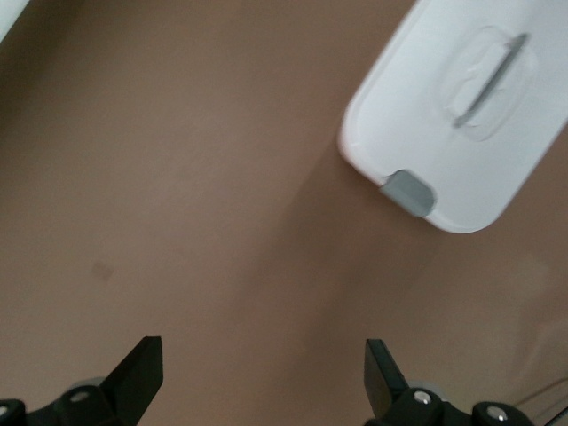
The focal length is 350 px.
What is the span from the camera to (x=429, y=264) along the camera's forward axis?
584 mm

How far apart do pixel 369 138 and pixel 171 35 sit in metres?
0.321

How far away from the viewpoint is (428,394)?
0.103 meters

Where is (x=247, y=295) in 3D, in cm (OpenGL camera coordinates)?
(-6.4, -12.5, -55.2)

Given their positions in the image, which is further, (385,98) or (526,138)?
(526,138)

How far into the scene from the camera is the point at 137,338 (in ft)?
1.770

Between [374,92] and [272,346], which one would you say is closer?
[374,92]

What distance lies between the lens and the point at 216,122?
1.679ft

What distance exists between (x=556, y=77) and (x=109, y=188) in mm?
611

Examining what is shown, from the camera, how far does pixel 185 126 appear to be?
50.7cm

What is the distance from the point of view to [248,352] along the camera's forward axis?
566 mm

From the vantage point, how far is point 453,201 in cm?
42.5

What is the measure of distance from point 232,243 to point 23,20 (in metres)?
0.416

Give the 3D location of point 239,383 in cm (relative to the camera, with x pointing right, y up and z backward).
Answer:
(-7.9, -27.9, -57.1)

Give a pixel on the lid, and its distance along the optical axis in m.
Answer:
[425, 151], 0.412 m

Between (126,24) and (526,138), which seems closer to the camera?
(526,138)

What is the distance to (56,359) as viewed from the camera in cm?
52.8

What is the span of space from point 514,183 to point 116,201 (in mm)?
547
